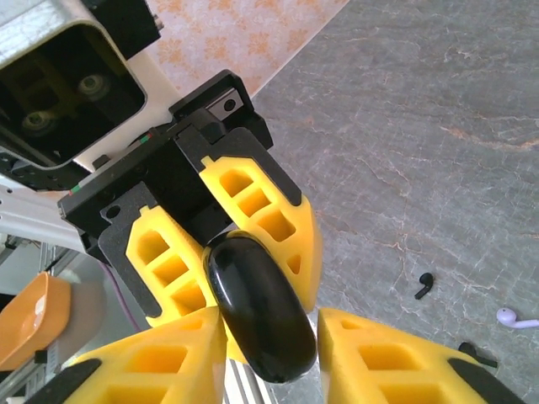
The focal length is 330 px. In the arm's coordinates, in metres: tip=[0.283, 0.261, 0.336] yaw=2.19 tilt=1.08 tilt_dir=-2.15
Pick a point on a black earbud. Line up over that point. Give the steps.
Black earbud: pixel (425, 279)
Where the gripper would land: (274, 323)
Error right in the image ≈ -0.006 m (as if seen from straight overhead; perspective puts the point's pixel right of the landing spot)
Error up in the image ≈ 0.086 m
Image right, in the arm's axes = (cos(yaw), sin(yaw)) = (cos(2.19), sin(2.19)) = (-0.580, 0.814)
Image up, in the arm's axes = (-sin(yaw), cos(yaw)) = (-0.814, -0.580)
Move = error right · image right + error up · image up = -0.006 · (-0.580, 0.814) + 0.086 · (-0.814, -0.580) = (-0.067, -0.055) m
Goal = tip + move = (0.283, 0.261) + (-0.067, -0.055) = (0.216, 0.206) m
Distance to move = √((-0.067)² + (-0.055)²) = 0.087 m
Lined up before the move (within 0.02 m)? 0.087 ≥ 0.02, so no
